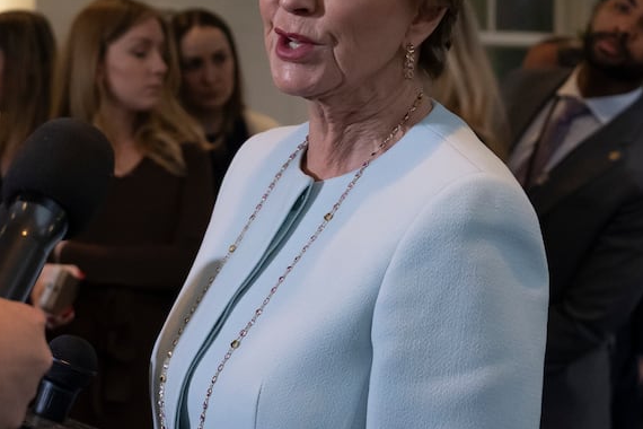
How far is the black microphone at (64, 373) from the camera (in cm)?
134.7
